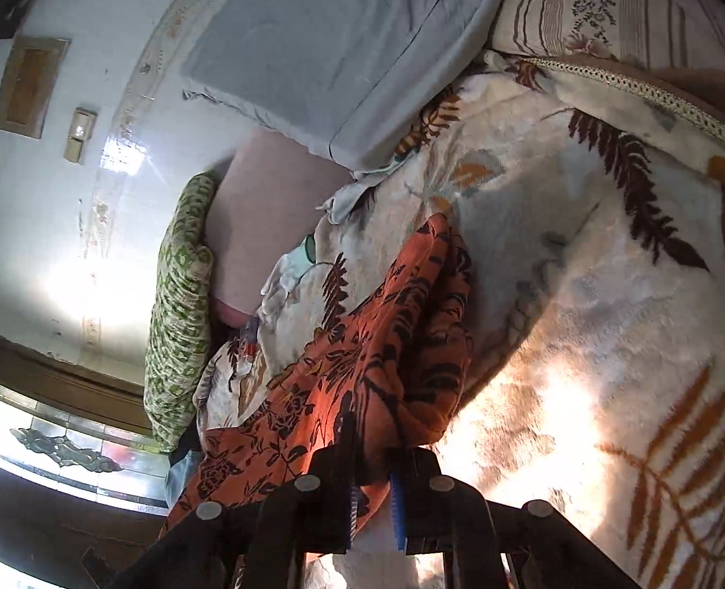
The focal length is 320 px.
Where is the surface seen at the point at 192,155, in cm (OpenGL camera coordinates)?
(-45.9, 39.2, -73.7)

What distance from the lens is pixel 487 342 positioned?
0.746 ft

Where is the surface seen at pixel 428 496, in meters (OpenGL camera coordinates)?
(0.017, -0.050, -0.068)

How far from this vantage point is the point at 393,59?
1.041 ft

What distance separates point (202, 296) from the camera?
2.109ft

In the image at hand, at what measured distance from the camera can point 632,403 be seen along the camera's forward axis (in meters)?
0.101

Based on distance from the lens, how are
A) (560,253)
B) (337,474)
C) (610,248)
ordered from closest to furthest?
(337,474), (610,248), (560,253)

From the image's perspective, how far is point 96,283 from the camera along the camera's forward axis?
91.4 cm

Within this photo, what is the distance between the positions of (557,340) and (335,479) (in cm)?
16.5

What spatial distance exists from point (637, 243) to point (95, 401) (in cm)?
170.4

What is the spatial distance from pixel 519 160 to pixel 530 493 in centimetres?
27.4

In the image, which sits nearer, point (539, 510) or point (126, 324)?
point (539, 510)

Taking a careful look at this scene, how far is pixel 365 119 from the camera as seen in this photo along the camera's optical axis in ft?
1.152

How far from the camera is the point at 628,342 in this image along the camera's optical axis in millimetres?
115

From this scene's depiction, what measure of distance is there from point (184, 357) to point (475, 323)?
68.6 cm

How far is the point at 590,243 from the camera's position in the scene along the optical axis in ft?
0.568

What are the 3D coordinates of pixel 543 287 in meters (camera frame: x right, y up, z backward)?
(0.123, 0.008, -0.197)

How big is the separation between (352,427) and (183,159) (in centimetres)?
91.0

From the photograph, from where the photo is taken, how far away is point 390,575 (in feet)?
0.642

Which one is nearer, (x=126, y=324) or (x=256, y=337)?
(x=256, y=337)

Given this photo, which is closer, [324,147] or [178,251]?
[324,147]

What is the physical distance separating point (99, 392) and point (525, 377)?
162.8 cm

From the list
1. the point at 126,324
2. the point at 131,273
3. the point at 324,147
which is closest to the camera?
the point at 324,147
